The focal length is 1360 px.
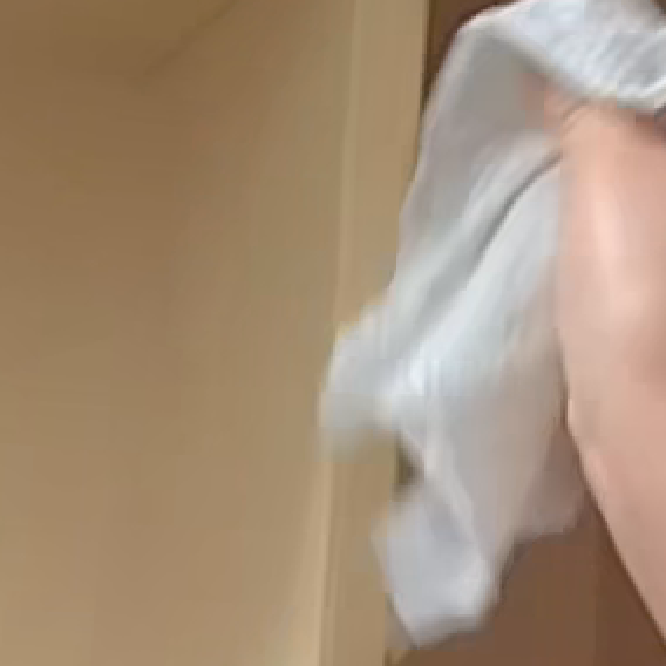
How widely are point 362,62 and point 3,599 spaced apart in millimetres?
416

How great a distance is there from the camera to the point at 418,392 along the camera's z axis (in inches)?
12.06

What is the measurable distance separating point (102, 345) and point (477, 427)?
15.70 inches

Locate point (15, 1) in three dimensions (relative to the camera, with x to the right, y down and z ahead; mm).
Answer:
(-144, -151, 610)

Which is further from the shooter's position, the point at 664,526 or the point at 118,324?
the point at 118,324

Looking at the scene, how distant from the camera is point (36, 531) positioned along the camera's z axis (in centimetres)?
67.3

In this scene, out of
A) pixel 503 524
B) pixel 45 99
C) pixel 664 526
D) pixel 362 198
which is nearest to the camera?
pixel 664 526

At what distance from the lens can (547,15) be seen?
13.05 inches

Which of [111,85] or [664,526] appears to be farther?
[111,85]

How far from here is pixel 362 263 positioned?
1.112 feet

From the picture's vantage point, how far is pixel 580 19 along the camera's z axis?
32.9 centimetres

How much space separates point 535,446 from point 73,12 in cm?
39.3

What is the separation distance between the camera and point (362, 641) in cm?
34.1

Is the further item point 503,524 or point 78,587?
point 78,587

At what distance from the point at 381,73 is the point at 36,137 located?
346 mm

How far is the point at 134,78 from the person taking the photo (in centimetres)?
64.7

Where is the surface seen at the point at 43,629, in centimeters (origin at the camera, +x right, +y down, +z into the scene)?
(-14.3, 14.7, 67.1)

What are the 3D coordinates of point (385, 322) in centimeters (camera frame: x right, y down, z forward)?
(1.2, -0.3, 32.3)

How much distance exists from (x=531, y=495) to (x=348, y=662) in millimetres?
66

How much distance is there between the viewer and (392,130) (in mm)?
343

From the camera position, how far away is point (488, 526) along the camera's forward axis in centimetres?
30.4

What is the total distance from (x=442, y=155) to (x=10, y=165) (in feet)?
1.187

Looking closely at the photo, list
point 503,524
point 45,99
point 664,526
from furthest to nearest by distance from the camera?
1. point 45,99
2. point 503,524
3. point 664,526
